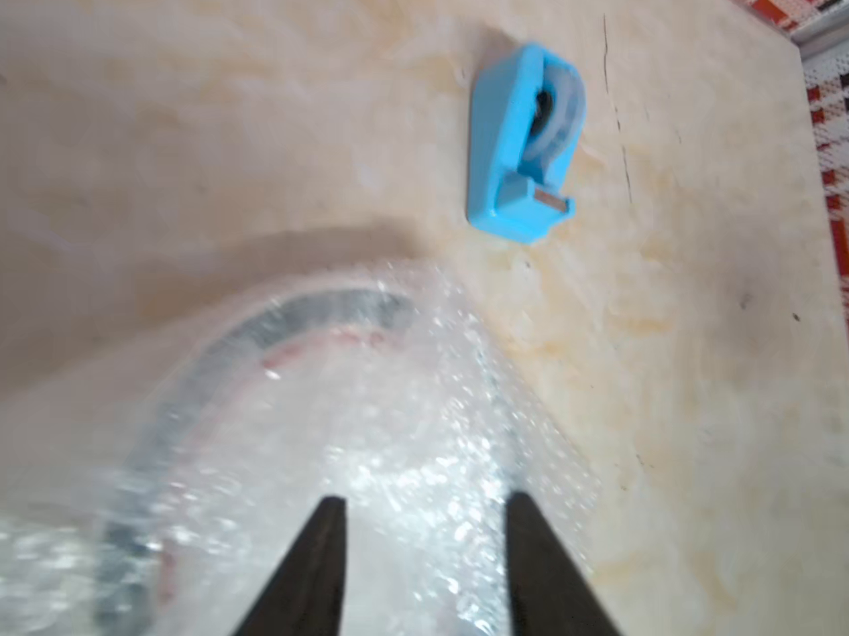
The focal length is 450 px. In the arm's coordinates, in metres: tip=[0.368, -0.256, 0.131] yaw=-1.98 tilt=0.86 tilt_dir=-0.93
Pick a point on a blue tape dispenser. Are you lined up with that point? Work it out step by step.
Blue tape dispenser: at (528, 95)
Where the gripper would land if lowered vertically: (283, 452)
Offset right in the image ≈ 0.112 m
Offset up in the image ≈ 0.172 m
Image right, in the arm's axes = (cos(yaw), sin(yaw)) = (cos(-1.98), sin(-1.98)) = (-0.398, -0.917)
Image up, in the arm's axes = (-sin(yaw), cos(yaw)) = (0.917, -0.398)
Move = offset right * image right + offset up * image up = 0.112 * (-0.398, -0.917) + 0.172 * (0.917, -0.398) = (0.113, -0.171) m
Target = tip + move = (0.368, -0.256) + (0.113, -0.171) = (0.481, -0.427) m
Distance to move = sqrt(0.113^2 + (-0.171)^2) = 0.205 m
Lined up (within 0.02 m)? 0.205 >= 0.02, so no
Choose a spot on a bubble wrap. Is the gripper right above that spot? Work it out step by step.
Bubble wrap: at (90, 545)
Where the gripper would land if lowered vertically: (283, 452)
Offset right in the image ≈ -0.064 m
Offset up in the image ≈ -0.023 m
Image right, in the arm's axes = (cos(yaw), sin(yaw)) = (cos(-1.98), sin(-1.98)) = (-0.398, -0.917)
Image up, in the arm's axes = (-sin(yaw), cos(yaw)) = (0.917, -0.398)
Move = offset right * image right + offset up * image up = -0.064 * (-0.398, -0.917) + (-0.023) * (0.917, -0.398) = (0.004, 0.068) m
Target = tip + move = (0.368, -0.256) + (0.004, 0.068) = (0.372, -0.188) m
Distance to move = sqrt(0.004^2 + 0.068^2) = 0.068 m
Lined up (within 0.02 m)? 0.068 >= 0.02, so no
